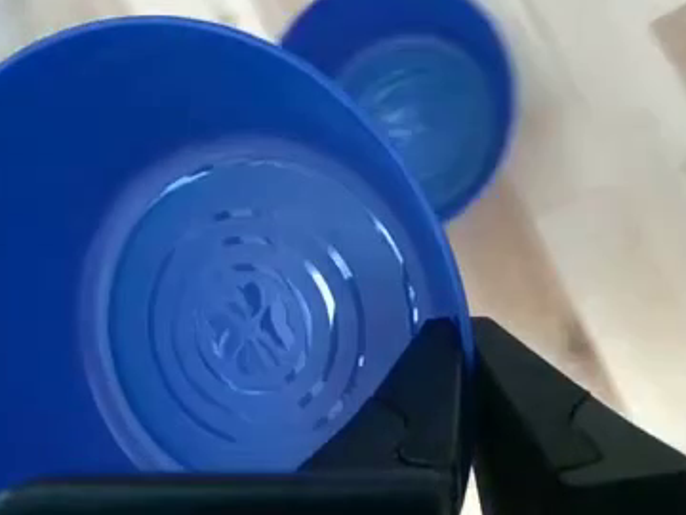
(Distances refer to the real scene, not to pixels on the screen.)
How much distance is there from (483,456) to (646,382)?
0.734 ft

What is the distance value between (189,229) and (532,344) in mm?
196

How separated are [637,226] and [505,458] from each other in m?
0.235

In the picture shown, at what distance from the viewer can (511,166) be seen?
0.299 metres

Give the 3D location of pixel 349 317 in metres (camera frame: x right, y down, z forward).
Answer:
(0.002, 0.014, 0.147)

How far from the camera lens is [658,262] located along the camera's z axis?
27.2cm

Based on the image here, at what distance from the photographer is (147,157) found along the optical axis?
15.2 centimetres

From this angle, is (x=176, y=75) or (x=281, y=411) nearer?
(x=176, y=75)

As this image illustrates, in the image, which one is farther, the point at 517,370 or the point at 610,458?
the point at 517,370

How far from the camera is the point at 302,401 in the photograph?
152 mm

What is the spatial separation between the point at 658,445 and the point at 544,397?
0.015 metres

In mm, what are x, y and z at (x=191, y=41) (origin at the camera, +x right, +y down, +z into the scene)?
(-29, -42, 121)

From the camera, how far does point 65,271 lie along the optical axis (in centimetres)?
15.8

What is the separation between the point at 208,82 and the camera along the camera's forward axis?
0.133 metres

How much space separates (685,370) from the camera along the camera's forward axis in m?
0.268

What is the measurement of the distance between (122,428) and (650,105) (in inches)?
10.01

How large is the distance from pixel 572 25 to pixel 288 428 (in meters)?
0.239

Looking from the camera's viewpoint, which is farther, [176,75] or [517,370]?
[176,75]

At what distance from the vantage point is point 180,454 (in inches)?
6.33

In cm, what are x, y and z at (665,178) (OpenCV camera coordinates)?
(15.0, -3.7, 27.1)

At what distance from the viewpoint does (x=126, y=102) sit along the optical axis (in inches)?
5.42

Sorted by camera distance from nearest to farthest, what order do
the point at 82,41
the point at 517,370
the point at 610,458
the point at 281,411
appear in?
the point at 610,458
the point at 517,370
the point at 82,41
the point at 281,411

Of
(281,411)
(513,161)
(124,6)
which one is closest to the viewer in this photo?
(281,411)
